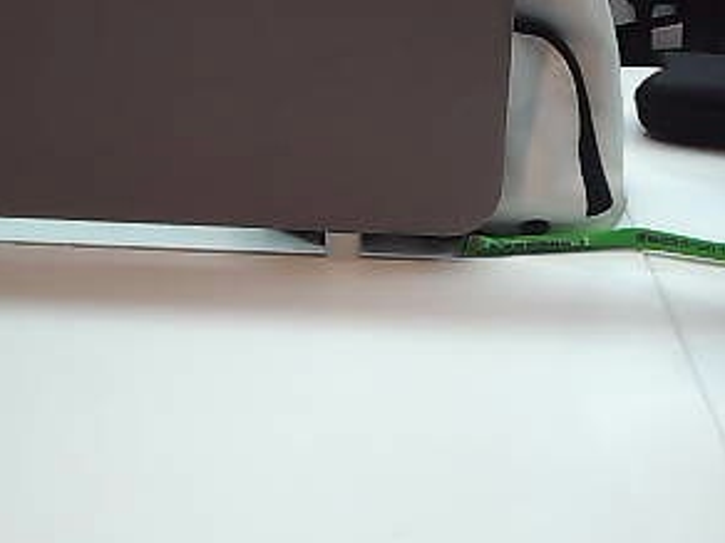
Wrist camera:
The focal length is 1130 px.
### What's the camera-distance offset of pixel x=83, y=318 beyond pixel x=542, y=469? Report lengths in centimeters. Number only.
14.6

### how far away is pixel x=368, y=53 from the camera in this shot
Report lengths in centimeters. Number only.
67.9

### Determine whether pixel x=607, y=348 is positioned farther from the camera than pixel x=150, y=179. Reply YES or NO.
NO

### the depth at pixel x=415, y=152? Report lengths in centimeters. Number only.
70.2

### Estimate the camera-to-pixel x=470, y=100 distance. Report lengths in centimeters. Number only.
68.6

